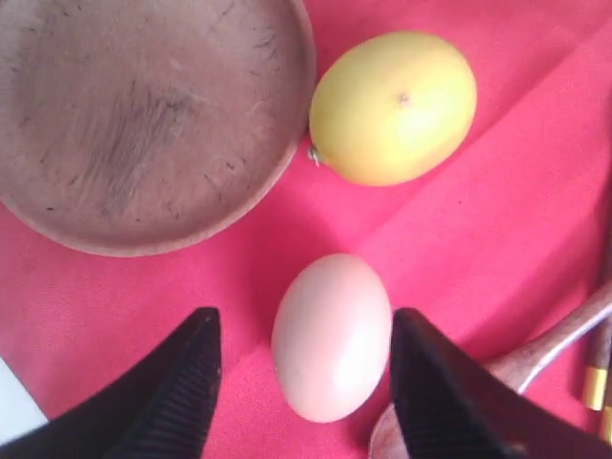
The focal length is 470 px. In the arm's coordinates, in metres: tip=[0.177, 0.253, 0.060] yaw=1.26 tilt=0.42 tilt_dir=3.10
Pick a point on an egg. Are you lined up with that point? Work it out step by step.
Egg: pixel (331, 335)
Going straight down, the gripper lands at: (319, 318)
Offset right in the picture ≈ 0.005 m
Offset up in the picture ≈ -0.005 m
Picture right, in the arm's axes = (cos(yaw), sin(yaw)) = (cos(1.26), sin(1.26)) = (0.306, 0.952)
Picture up, in the arm's axes = (-sin(yaw), cos(yaw)) = (-0.952, 0.306)
Move = offset right × picture right + offset up × picture up = 0.005 × (0.306, 0.952) + (-0.005) × (-0.952, 0.306) = (0.006, 0.003) m
Goal = tip + move = (0.177, 0.253) + (0.006, 0.003) = (0.183, 0.256) m
Distance to move = √(0.006² + 0.003²) = 0.007 m
Lined up (within 0.02 m)? 0.007 < 0.02, so yes
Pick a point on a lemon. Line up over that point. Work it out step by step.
Lemon: pixel (392, 104)
Going straight down, the gripper lands at: (319, 318)
Offset right in the picture ≈ 0.024 m
Offset up in the picture ≈ 0.070 m
Picture right, in the arm's axes = (cos(yaw), sin(yaw)) = (cos(1.26), sin(1.26)) = (0.306, 0.952)
Picture up, in the arm's axes = (-sin(yaw), cos(yaw)) = (-0.952, 0.306)
Move = offset right × picture right + offset up × picture up = 0.024 × (0.306, 0.952) + 0.070 × (-0.952, 0.306) = (-0.059, 0.044) m
Goal = tip + move = (0.177, 0.253) + (-0.059, 0.044) = (0.118, 0.297) m
Distance to move = √((-0.059)² + 0.044²) = 0.074 m
Lined up before the move (within 0.02 m)? 0.074 ≥ 0.02, so no
